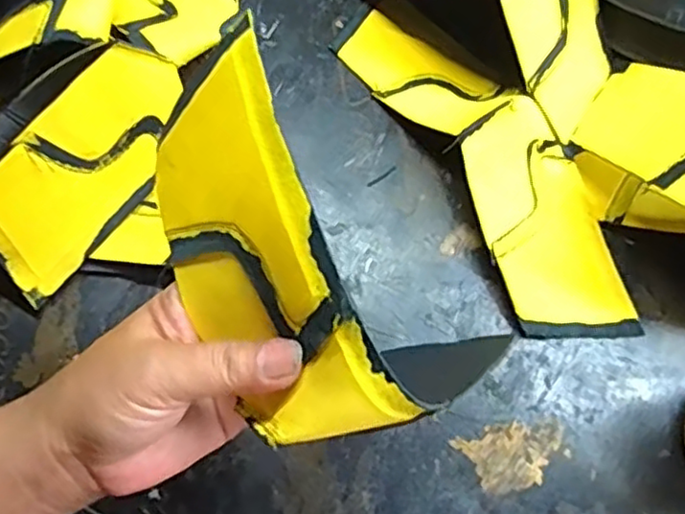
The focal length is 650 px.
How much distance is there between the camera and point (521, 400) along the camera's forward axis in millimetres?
417

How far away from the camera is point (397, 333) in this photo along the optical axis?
419mm

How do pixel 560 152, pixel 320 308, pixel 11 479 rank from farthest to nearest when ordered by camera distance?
pixel 560 152 → pixel 11 479 → pixel 320 308

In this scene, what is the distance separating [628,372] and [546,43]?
0.697ft

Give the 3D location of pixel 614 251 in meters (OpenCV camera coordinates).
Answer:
(0.178, -0.005, 0.452)

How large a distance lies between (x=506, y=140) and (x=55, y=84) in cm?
28.1

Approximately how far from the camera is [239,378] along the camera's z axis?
253 mm

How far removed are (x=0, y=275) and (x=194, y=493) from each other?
0.179 m

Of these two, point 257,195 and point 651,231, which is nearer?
point 257,195

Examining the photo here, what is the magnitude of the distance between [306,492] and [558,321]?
0.186 m

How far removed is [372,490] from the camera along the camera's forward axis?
390 millimetres

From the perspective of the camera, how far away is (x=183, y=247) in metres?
0.277

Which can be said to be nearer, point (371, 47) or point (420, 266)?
point (420, 266)

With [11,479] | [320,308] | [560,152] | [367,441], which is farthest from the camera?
[560,152]

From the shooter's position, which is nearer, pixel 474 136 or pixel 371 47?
pixel 474 136

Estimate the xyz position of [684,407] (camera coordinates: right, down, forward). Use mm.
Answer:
(202, 87, 424)

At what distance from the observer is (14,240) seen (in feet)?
1.216

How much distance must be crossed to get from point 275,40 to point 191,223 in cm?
25.2

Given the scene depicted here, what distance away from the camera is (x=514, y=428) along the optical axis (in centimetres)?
41.1

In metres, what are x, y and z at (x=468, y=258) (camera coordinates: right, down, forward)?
(0.081, -0.001, 0.440)

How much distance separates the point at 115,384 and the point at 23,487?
61 mm

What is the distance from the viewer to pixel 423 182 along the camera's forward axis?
1.486 ft

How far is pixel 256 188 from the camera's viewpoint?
0.250 meters
